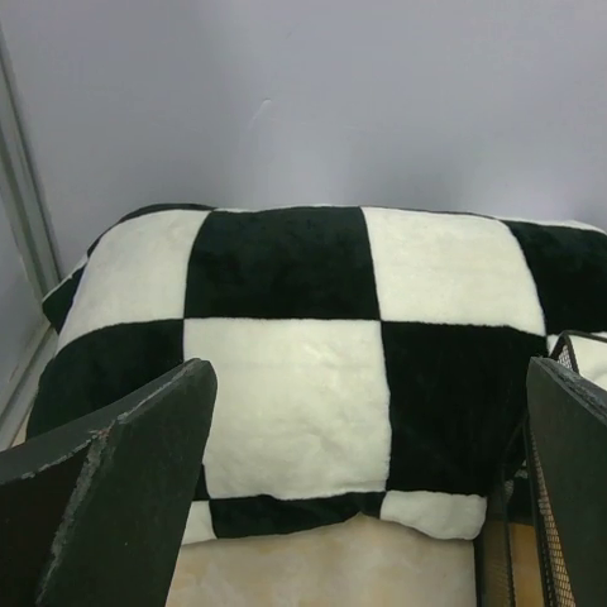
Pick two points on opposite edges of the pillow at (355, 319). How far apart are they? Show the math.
Actual size ≈ 27.7 cm
Opposite edges: (352, 515), (357, 207)
Apparent size = √((357 - 352)² + (515 - 207)²) = 308 px
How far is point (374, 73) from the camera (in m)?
0.57
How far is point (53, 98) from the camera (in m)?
0.56
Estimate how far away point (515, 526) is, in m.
0.50
